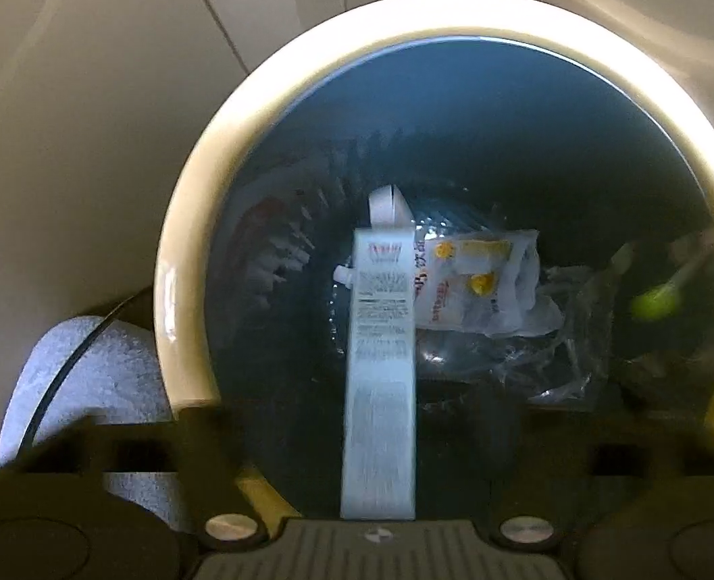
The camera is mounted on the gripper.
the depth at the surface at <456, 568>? approximately 2.2 in
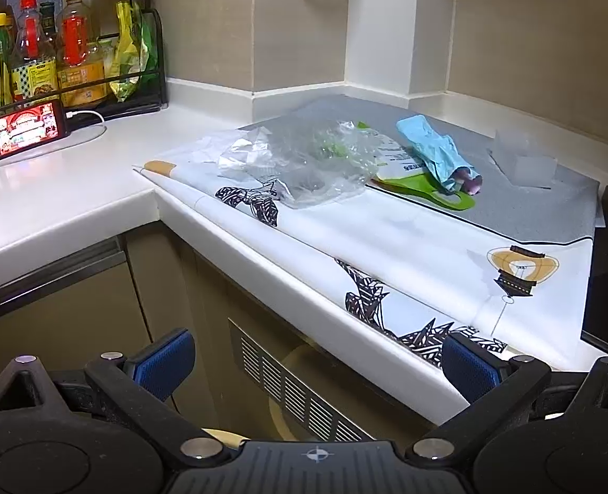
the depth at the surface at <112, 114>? approximately 28.5 in
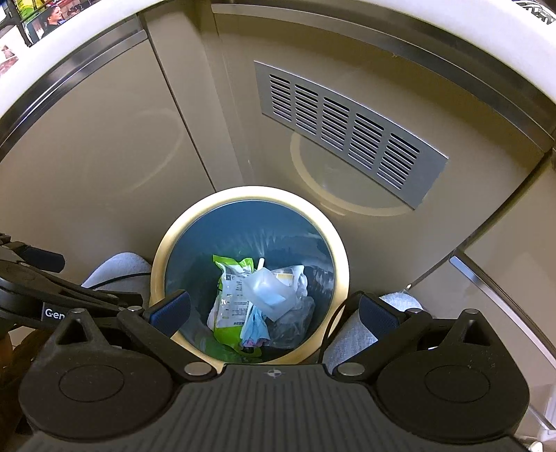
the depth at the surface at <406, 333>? approximately 2.9 in
